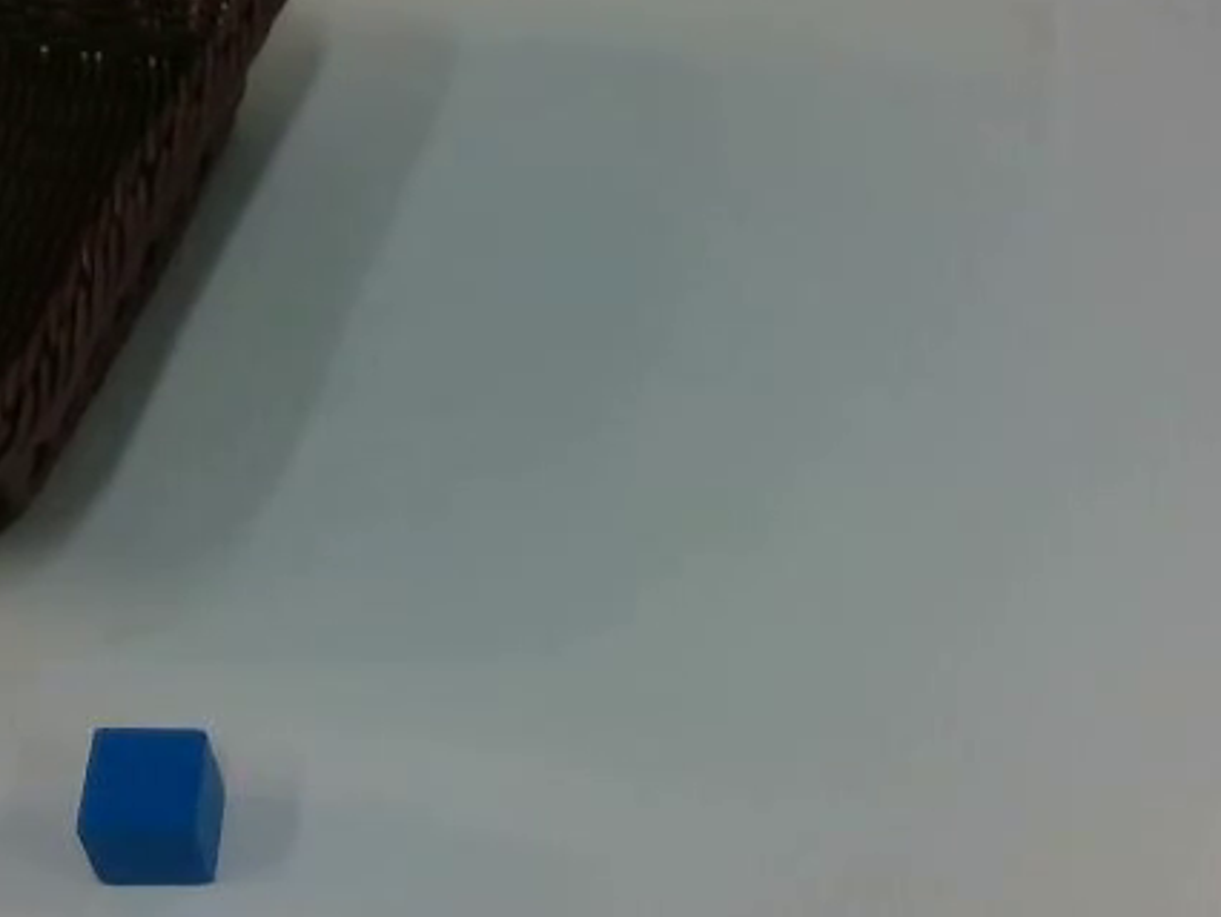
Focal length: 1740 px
Operator: Suppose the arm on whichever side of the frame is closer handles the basket near (130, 247). Is that the left-side arm? Return JSON.
Robot: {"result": "yes"}
Operator: Would the right arm have the shorter reach to the small blue cube near (150, 806), if arms stood at the photo's left and right edges? Return JSON.
Robot: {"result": "no"}
